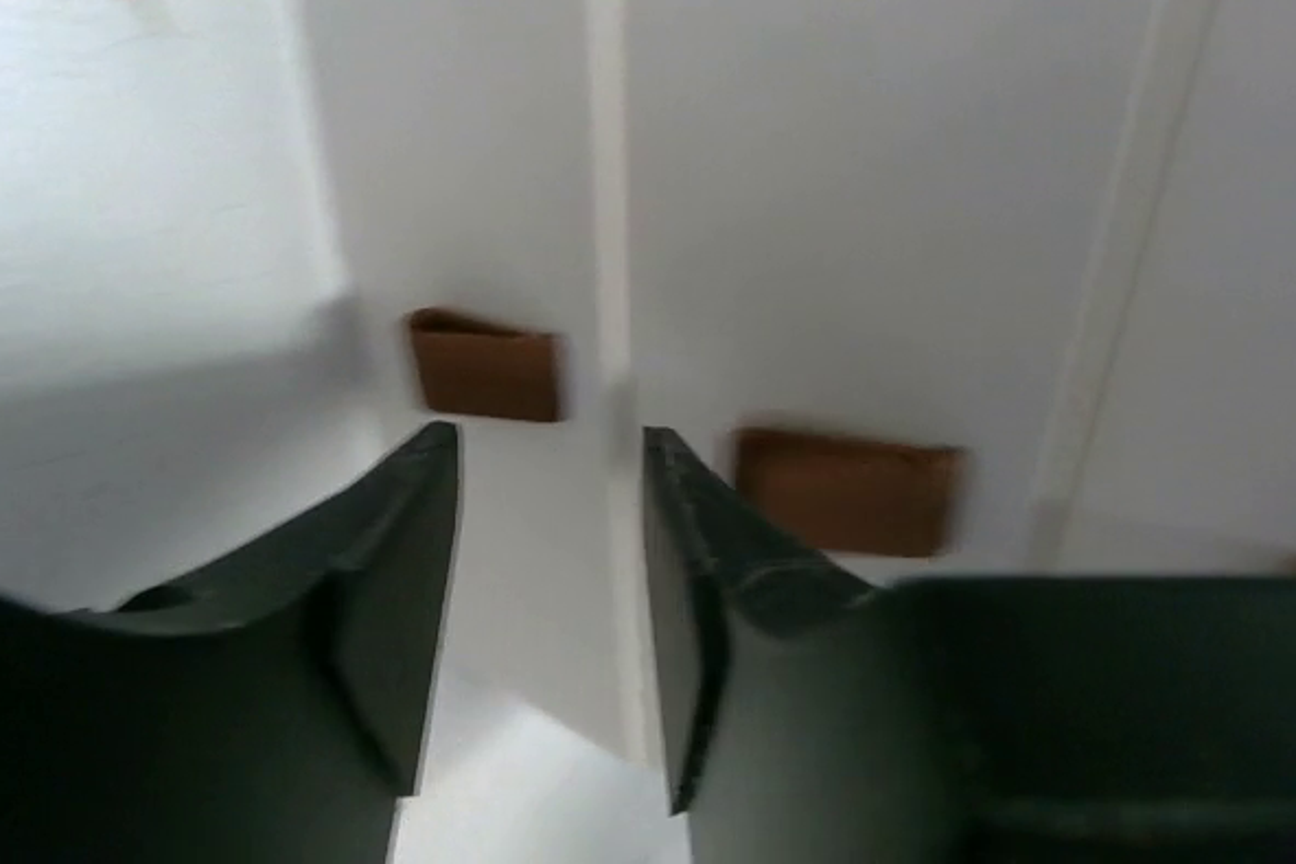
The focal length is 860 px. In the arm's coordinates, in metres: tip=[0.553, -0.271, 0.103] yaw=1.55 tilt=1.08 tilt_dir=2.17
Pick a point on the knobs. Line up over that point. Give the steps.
Knobs: pixel (480, 368)
Where the gripper would land: (267, 358)
Gap right in the picture: about 0.018 m
Gap up in the picture: about 0.002 m
Picture right, in the arm's axes = (cos(yaw), sin(yaw)) = (cos(1.55), sin(1.55)) = (0.021, 1.000)
Picture up, in the arm's axes = (-sin(yaw), cos(yaw)) = (-1.000, 0.021)
Move = gap right * picture right + gap up * picture up = 0.018 * (0.021, 1.000) + 0.002 * (-1.000, 0.021) = (-0.002, 0.018) m
Target = tip + move = (0.553, -0.271) + (-0.002, 0.018) = (0.551, -0.253) m
Distance to move = sqrt((-0.002)^2 + 0.018^2) = 0.018 m
Lined up to begin with (within 0.02 m)? 0.018 < 0.02, so yes
